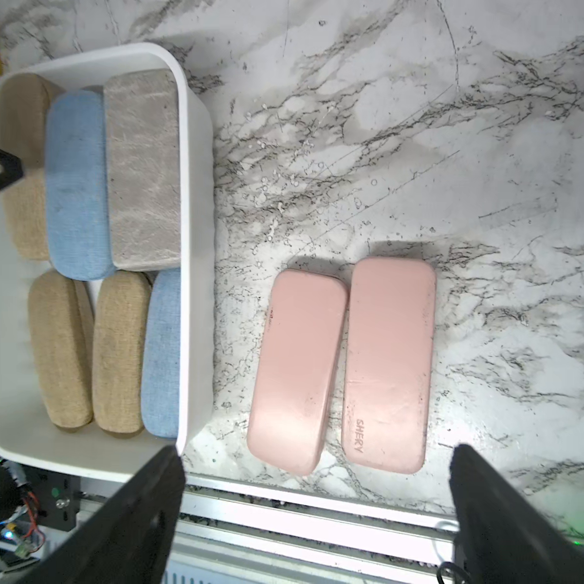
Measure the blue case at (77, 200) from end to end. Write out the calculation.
Physical size: about 16.6 cm
Opposite edges: (70, 91), (83, 280)
Apparent size = sqrt((83 - 70)^2 + (280 - 91)^2) = 189 px
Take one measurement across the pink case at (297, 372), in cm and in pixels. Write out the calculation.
Physical size: about 6.9 cm
Opposite edges: (258, 366), (334, 378)
Apparent size = sqrt((334 - 258)^2 + (378 - 366)^2) = 77 px
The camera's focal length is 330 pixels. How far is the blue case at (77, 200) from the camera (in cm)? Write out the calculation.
Distance from the camera = focal length * physical size / apparent size = 330 * 16.6 / 189 = 29.0 cm
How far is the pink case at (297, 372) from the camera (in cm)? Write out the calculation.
Distance from the camera = focal length * physical size / apparent size = 330 * 6.9 / 77 = 29.6 cm
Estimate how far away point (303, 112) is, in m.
0.323
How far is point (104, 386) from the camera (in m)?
0.321
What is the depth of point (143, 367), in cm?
31.6
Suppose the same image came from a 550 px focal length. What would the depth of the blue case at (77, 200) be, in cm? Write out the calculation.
Distance from the camera = focal length * physical size / apparent size = 550 * 16.6 / 189 = 48.3 cm
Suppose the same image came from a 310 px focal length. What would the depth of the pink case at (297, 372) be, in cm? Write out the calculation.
Distance from the camera = focal length * physical size / apparent size = 310 * 6.9 / 77 = 27.8 cm
